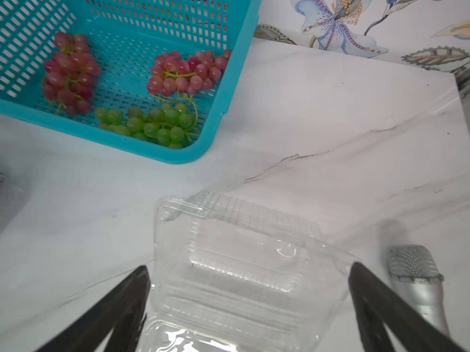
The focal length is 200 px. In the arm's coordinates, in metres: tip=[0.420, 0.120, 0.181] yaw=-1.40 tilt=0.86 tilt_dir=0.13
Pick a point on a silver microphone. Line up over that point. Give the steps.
Silver microphone: at (416, 280)
Going straight down, the gripper lands at: (239, 267)
Error right in the picture: about 0.200 m
Error up in the picture: about -0.009 m
Picture right, in the arm's axes = (cos(yaw), sin(yaw)) = (cos(-1.40), sin(-1.40)) = (0.170, -0.985)
Picture up, in the arm's axes = (-sin(yaw), cos(yaw)) = (0.985, 0.170)
Move = error right * picture right + error up * picture up = 0.200 * (0.170, -0.985) + (-0.009) * (0.985, 0.170) = (0.025, -0.199) m
Target = tip + move = (0.420, 0.120) + (0.025, -0.199) = (0.445, -0.079) m
Distance to move = sqrt(0.025^2 + (-0.199)^2) = 0.201 m
Lined up to begin with (within 0.02 m)? 0.201 >= 0.02, so no
